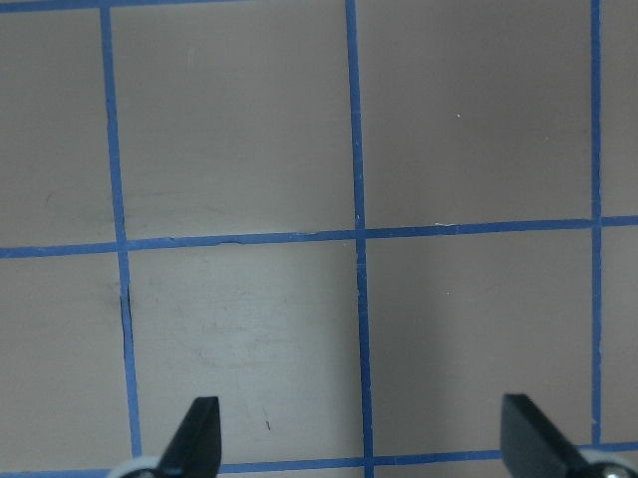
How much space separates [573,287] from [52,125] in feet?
1.807

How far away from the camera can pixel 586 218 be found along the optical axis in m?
0.468

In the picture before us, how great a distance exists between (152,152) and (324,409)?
315mm

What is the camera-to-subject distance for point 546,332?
18.71 inches

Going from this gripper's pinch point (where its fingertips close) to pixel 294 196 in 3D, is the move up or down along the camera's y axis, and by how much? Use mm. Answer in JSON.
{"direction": "up", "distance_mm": 100}

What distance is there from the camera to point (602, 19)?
0.455 meters

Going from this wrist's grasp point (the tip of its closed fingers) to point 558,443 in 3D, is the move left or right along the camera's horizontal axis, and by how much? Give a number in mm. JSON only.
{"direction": "right", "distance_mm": 47}

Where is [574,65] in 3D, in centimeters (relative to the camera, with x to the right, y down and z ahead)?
(25.0, -17.3, 45.8)

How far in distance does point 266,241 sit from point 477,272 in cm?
21.6

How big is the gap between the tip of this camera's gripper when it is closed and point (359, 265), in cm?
31.1

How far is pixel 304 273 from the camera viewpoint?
1.538 feet

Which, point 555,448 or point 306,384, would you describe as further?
point 306,384

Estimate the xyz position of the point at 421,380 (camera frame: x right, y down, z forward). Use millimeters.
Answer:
(101, 148, 477)

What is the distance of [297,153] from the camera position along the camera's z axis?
1.513 ft

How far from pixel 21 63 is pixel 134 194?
6.65 inches

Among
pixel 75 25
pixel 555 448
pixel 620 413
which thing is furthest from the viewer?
pixel 620 413

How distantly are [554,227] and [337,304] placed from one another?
234mm

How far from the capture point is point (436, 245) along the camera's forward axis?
46.8 centimetres

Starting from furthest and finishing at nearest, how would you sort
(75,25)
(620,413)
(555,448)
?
(620,413) > (75,25) > (555,448)

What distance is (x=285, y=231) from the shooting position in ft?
1.529

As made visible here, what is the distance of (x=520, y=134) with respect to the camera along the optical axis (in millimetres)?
462

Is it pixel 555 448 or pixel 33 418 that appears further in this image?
pixel 33 418

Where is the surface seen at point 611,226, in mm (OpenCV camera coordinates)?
(294, -12, 469)

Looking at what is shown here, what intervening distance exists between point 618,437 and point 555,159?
301 mm

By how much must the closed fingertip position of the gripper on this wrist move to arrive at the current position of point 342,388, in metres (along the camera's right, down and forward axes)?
(0.008, 0.098, 0.317)

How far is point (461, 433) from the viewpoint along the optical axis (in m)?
0.481

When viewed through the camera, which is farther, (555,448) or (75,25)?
(75,25)
